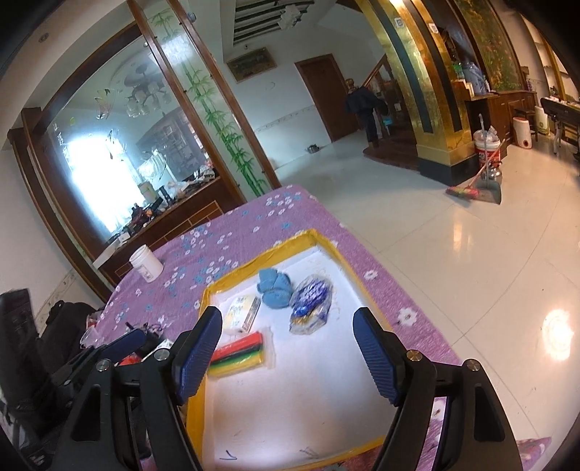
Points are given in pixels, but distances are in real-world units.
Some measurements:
The straight-line distance between the spot at (317,183) and the spot at (418,141) is 1.49 meters.
The range from the camera to the spot at (189,200) is 1.24 meters.
From the camera's viewpoint, the farther of the spot at (475,279) and the spot at (418,141) is the spot at (418,141).
Depth-wise, of the spot at (453,185) and the spot at (317,183), the nearer is the spot at (453,185).
From the camera's viewpoint, the farther of the spot at (220,202) and the spot at (402,107) is the spot at (402,107).
